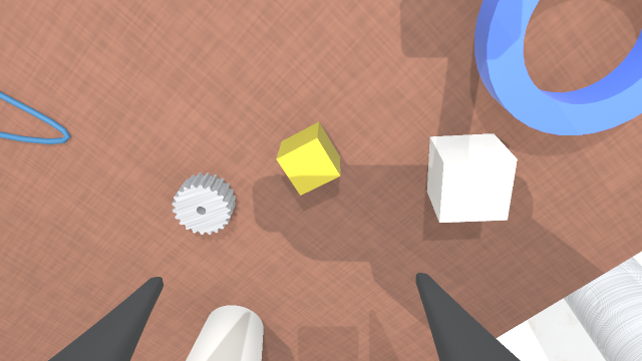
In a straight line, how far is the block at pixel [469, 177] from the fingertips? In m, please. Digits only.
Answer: 0.143
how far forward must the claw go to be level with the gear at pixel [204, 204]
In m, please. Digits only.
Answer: 0.133
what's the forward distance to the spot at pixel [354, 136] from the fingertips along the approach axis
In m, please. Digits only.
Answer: 0.146
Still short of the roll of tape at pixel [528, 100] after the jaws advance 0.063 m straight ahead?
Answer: yes
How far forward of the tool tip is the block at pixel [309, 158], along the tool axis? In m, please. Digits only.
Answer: 0.119
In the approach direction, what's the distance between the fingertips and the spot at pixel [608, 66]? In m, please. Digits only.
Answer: 0.139
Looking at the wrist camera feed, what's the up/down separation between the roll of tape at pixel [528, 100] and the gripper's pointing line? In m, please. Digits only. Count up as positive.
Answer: 0.030
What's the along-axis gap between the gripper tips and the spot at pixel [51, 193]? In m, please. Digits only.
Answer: 0.157
